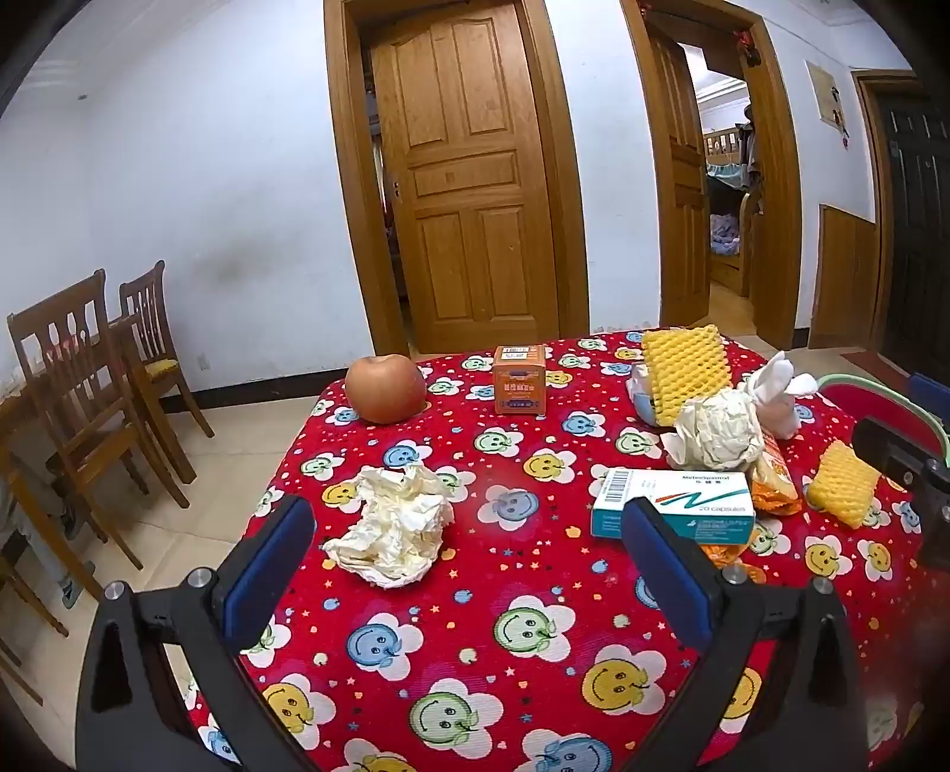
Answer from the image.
Treating the picture as a map oriented with north at the top, which is further south: the apple or the crumpled tissue? Return JSON. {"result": "the crumpled tissue"}
With fake shallow focus locked on the nearest part of the scene, which of the crumpled tissue or the apple would look softer? Return JSON. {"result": "the apple"}
